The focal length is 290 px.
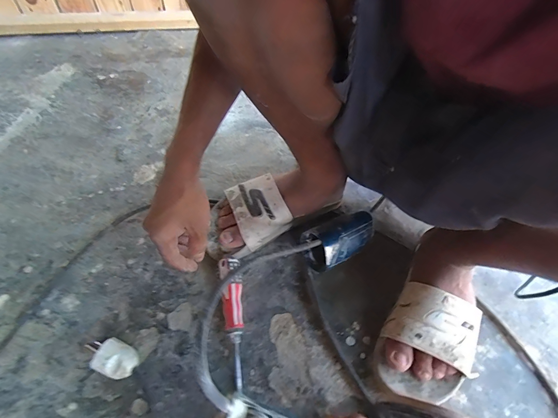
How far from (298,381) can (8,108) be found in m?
0.803

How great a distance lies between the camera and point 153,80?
2.435 feet

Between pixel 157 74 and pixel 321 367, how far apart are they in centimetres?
76.6

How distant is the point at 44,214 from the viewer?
1.580ft

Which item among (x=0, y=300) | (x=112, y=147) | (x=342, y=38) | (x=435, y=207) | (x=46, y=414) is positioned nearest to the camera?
(x=342, y=38)

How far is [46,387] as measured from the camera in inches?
13.38

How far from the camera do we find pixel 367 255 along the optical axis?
472 mm

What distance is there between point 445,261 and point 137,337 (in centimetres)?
40.5

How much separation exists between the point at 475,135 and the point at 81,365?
19.10 inches

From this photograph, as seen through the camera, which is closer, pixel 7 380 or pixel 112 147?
pixel 7 380

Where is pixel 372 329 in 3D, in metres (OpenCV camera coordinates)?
(0.129, 0.166, 0.405)

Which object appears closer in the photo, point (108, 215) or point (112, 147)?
point (108, 215)

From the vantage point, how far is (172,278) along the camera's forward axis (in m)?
0.425

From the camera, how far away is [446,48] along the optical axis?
16.9 cm

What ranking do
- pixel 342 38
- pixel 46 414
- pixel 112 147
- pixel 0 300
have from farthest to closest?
pixel 112 147 > pixel 0 300 > pixel 46 414 > pixel 342 38

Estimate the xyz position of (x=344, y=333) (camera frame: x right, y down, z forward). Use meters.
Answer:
(0.089, 0.169, 0.399)

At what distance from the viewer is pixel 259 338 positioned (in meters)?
0.386

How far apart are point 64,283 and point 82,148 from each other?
28.8 centimetres

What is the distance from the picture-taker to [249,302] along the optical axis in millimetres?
416

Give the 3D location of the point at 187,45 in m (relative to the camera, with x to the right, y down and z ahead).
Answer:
(-0.269, -0.483, 0.867)

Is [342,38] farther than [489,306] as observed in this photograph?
No

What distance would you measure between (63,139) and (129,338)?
0.441 meters

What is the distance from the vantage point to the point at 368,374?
36.9 cm
